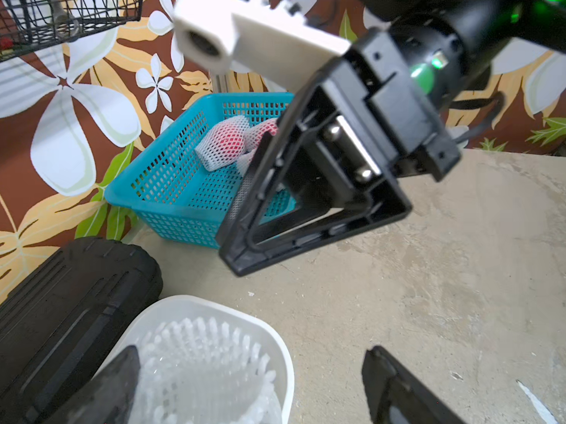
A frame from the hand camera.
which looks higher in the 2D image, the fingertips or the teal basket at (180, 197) The teal basket at (180, 197)
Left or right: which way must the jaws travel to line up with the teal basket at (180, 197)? Left
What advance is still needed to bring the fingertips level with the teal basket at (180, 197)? About 14.7 in
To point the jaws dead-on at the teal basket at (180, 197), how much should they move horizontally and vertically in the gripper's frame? 5.3 in left / 3.8 in down
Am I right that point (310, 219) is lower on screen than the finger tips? No
